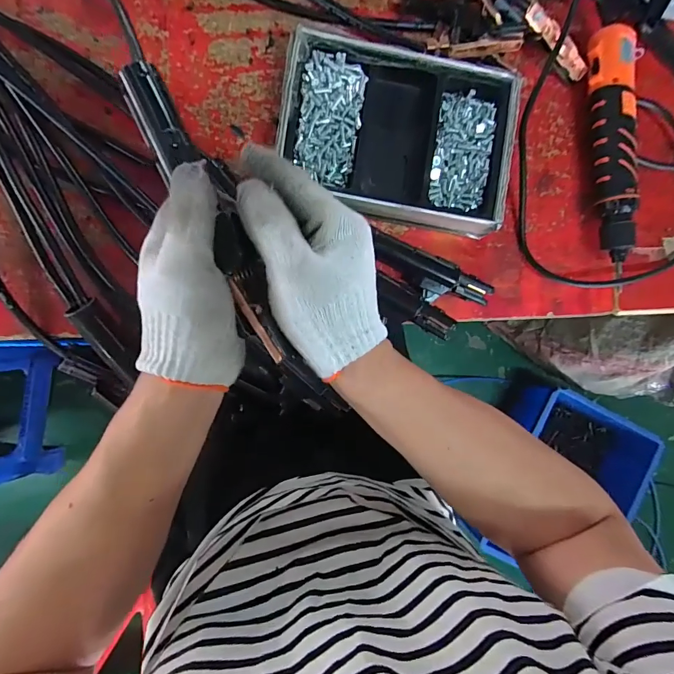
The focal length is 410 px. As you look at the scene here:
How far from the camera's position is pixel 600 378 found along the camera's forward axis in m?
0.986

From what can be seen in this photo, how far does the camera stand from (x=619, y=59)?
40.4 cm

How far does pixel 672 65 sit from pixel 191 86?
52.9 cm

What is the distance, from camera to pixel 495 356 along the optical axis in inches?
49.05

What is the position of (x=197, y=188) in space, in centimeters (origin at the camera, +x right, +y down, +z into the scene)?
(-8.4, -9.0, 24.5)

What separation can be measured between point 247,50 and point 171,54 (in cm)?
7.5

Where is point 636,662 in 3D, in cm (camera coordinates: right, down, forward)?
(15.2, 16.5, 20.5)

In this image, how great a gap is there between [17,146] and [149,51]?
0.505 ft

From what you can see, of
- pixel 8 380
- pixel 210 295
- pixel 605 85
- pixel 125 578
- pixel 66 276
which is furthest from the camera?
pixel 8 380

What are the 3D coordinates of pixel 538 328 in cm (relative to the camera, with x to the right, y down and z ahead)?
(54.3, -2.3, 109.2)

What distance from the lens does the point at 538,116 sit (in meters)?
0.437

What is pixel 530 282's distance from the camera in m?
0.441

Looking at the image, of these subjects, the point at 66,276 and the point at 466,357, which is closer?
the point at 66,276

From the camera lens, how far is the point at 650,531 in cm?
127.9

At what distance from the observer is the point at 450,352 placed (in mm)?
1251

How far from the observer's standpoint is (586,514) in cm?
29.1

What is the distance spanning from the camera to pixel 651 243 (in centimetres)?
45.6

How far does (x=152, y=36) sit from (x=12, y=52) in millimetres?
129

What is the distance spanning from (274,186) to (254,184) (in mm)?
13

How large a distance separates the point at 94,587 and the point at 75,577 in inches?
0.56

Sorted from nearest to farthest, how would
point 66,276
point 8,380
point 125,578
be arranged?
point 125,578
point 66,276
point 8,380

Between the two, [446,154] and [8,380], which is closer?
[446,154]

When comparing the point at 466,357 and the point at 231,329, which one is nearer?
the point at 231,329
